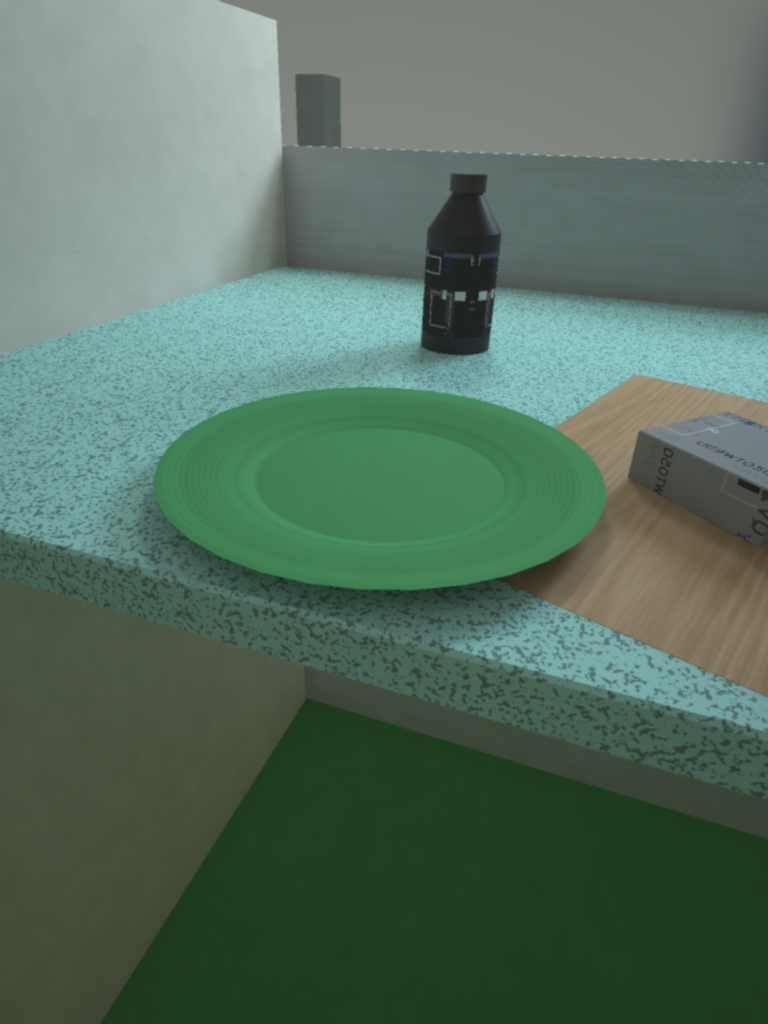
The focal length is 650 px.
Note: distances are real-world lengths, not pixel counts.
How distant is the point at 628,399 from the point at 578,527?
0.23 m

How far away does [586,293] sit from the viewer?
2.719 feet

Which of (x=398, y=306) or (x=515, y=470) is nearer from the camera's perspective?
(x=515, y=470)

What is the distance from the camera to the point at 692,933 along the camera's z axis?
0.99 m

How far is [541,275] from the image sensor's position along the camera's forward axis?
83.7 cm

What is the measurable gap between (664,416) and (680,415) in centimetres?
1.3

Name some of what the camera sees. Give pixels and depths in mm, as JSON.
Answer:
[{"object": "plate", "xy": [379, 488], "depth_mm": 338}]

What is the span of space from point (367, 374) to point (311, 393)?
0.10 metres

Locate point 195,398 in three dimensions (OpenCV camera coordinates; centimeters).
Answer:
(-13.4, -8.0, 45.8)

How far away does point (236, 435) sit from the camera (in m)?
0.38

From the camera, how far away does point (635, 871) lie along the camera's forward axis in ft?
3.54

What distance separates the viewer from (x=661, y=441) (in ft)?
1.12

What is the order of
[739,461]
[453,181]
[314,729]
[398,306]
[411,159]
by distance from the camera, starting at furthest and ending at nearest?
[314,729]
[411,159]
[398,306]
[453,181]
[739,461]

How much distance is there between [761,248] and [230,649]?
2.939 feet

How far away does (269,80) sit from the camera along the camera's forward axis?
0.81m

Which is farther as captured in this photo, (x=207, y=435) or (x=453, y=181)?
(x=453, y=181)

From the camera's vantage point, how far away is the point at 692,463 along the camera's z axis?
326mm

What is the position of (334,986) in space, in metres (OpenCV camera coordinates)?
(-0.070, 0.676, 0.919)
